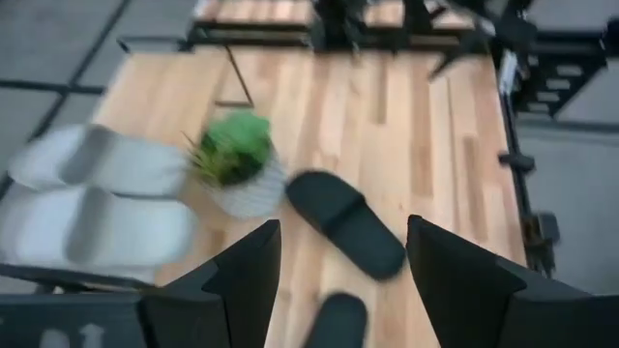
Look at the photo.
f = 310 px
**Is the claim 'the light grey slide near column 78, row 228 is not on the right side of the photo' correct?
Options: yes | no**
yes

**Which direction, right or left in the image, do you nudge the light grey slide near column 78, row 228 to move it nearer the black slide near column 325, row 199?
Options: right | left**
right

